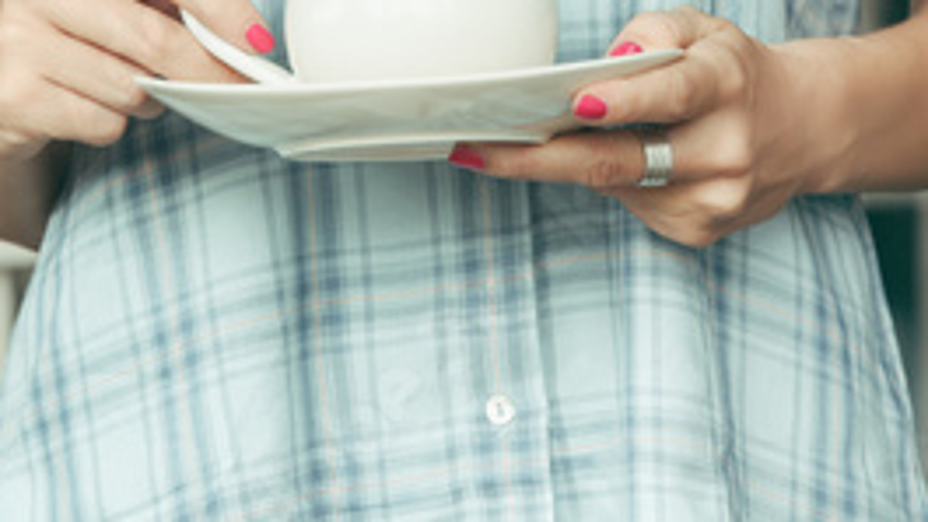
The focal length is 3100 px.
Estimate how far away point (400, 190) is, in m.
1.02
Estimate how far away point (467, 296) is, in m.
1.00
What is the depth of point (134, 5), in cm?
93.9
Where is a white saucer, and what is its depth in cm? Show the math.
Location: (397, 106)
Endpoints: (152, 92), (677, 57)
Span in the image = √((677 - 152)² + (92 - 57)²) = 526 px
Actual span ≈ 14.7 cm
Depth = focal length · actual span / span in the image = 3100 · 14.7 / 526 = 86.6 cm
